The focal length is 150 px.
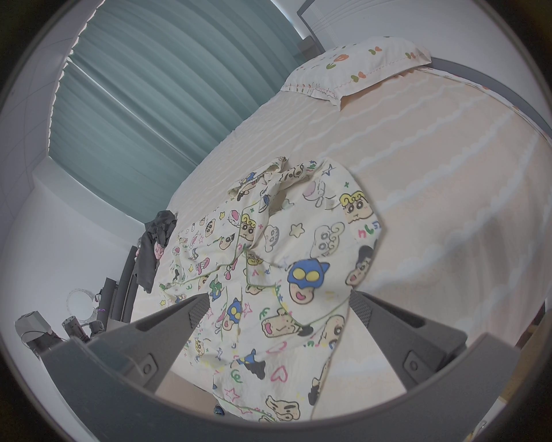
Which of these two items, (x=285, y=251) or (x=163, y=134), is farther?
(x=163, y=134)

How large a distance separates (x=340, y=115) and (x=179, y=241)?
2.066 ft

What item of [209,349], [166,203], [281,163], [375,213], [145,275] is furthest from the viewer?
[166,203]

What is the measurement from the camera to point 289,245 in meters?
0.204

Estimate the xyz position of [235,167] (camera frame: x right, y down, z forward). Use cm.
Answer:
(-15.0, -19.7, 52.3)

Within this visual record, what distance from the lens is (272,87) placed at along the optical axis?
1.089 metres

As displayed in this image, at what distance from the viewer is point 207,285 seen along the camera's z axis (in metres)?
0.277

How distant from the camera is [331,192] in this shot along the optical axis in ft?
0.617

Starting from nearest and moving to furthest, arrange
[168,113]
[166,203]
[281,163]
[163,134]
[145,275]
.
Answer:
[281,163] < [145,275] < [168,113] < [163,134] < [166,203]

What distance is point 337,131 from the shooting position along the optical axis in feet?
0.886

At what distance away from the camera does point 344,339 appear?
11.2cm

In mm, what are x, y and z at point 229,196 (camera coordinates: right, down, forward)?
(-135, -71, 421)

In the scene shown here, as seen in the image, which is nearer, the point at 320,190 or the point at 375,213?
the point at 375,213

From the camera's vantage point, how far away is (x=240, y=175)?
1.484 ft

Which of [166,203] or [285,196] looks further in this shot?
[166,203]

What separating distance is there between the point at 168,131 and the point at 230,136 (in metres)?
0.878

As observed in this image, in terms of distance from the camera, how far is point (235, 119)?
4.172ft

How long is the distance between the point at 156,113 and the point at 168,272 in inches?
62.36

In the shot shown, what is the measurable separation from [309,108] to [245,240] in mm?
465

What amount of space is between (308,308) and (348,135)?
0.298m

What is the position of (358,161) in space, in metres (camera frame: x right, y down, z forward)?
(0.130, -0.094, 0.206)

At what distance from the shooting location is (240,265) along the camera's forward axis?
9.15 inches

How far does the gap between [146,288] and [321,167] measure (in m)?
0.880
